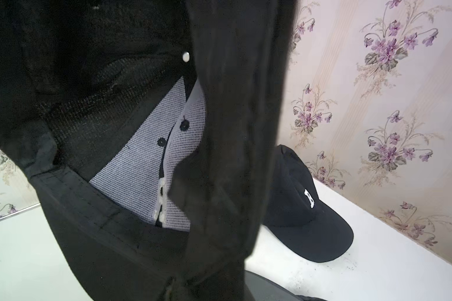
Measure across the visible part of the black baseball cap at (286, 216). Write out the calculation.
Physical size ≈ 13.2 cm
Edge pixels: (269, 229), (317, 194)
Size in pixels = √((317 - 269)² + (229 - 194)²) = 59 px
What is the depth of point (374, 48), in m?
0.43
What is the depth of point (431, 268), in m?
0.37
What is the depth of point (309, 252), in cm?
37.8
